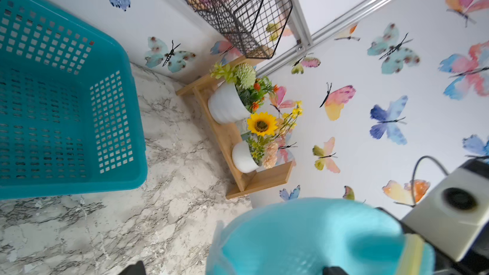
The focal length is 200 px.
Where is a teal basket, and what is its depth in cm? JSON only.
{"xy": [45, 133], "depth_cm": 32.3}
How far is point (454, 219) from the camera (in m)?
0.157
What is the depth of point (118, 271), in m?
0.355
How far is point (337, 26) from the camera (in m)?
0.670
